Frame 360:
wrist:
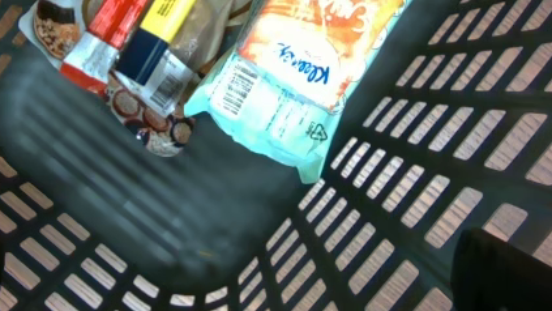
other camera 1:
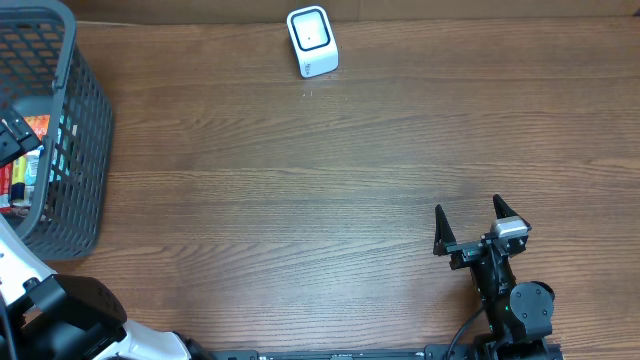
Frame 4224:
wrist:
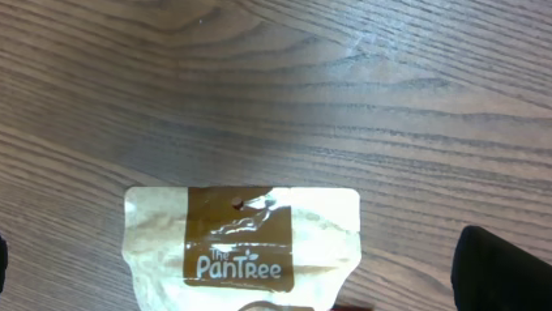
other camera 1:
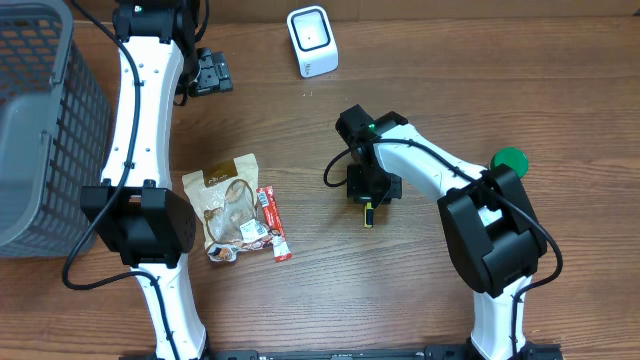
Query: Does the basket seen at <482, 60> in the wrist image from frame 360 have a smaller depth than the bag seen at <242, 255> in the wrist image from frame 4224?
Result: Yes.
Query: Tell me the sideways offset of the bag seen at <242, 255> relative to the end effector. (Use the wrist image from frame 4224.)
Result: 13 mm right.
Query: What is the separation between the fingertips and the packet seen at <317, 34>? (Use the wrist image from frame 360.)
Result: Around 121 mm.
